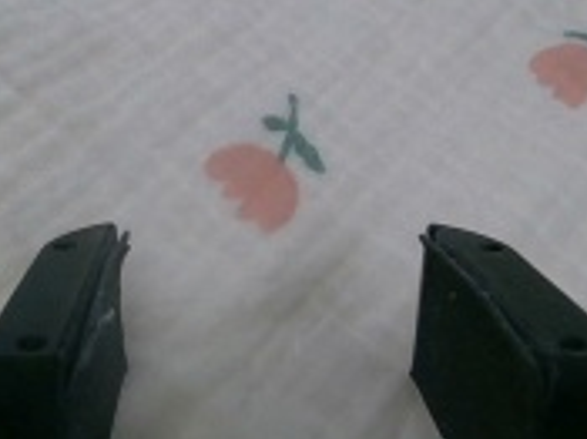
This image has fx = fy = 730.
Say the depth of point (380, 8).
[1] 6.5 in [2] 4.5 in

[1]

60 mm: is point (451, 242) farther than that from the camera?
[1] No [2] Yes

[2]

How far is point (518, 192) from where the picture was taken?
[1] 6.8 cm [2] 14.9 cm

[2]

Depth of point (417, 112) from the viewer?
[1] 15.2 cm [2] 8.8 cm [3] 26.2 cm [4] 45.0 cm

[1]

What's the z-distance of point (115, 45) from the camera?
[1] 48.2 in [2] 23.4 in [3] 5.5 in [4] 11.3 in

[3]

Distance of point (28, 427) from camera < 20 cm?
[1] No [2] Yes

[2]

